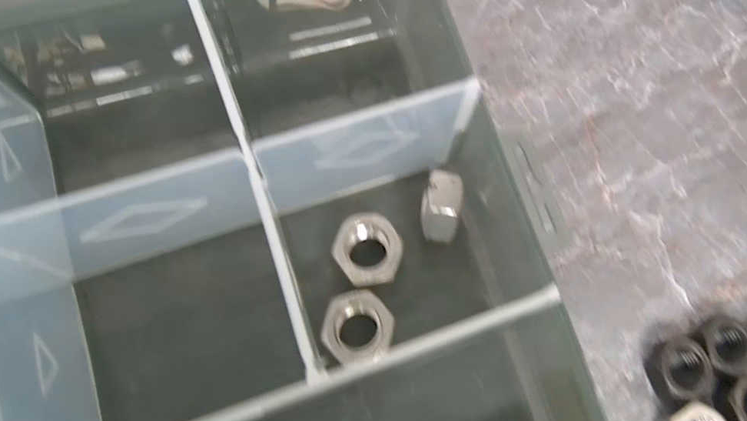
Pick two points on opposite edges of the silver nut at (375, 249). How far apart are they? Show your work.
Actual size ≈ 2.5 cm
Edge pixels: (332, 249), (402, 249)
Size in pixels = 402 - 332 = 70 px
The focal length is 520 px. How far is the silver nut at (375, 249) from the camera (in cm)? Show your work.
Distance = focal length × actual size / size in pixels = 520 × 2.5 / 70 = 18.6 cm
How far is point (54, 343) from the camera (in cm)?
15.5
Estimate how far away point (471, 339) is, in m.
0.20
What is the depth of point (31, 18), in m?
0.16
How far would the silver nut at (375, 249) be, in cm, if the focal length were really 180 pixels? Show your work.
Distance = focal length × actual size / size in pixels = 180 × 2.5 / 70 = 6.4 cm
